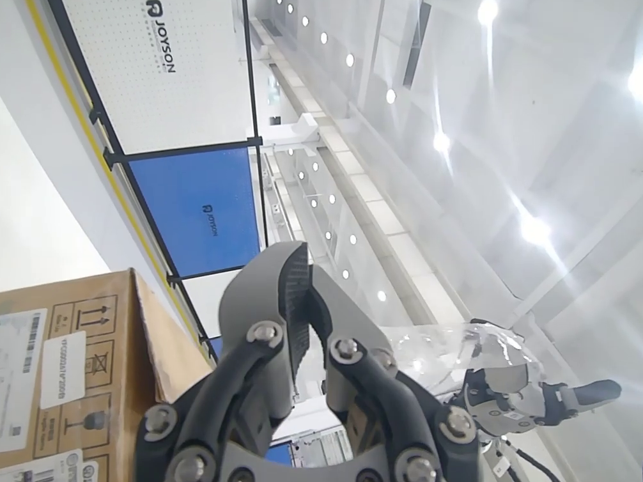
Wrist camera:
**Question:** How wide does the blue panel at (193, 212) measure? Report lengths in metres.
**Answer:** It measures about 0.9 metres.

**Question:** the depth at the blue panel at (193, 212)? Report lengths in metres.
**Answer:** 2.8 metres.

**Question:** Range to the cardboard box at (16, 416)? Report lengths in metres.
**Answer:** About 0.2 metres from the camera.

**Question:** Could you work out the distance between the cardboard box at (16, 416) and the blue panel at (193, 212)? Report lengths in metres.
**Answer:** Roughly 2.8 metres.

